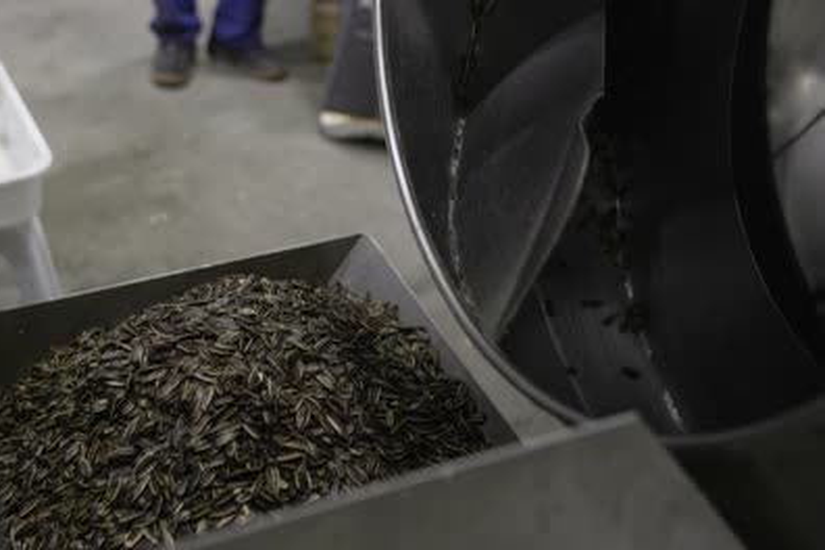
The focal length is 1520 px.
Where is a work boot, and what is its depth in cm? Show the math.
Pixel: (246, 61)
Opposite edges: (209, 48), (286, 73)
Apparent size = sqrt((286 - 209)**2 + (73 - 48)**2) = 81 px
Actual size ~ 25.4 cm
Distance from the camera = focal length * actual size / apparent size = 1520 * 25.4 / 81 = 476.6 cm
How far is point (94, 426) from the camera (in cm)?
264.6
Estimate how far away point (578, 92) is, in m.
2.821
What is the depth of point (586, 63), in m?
2.814
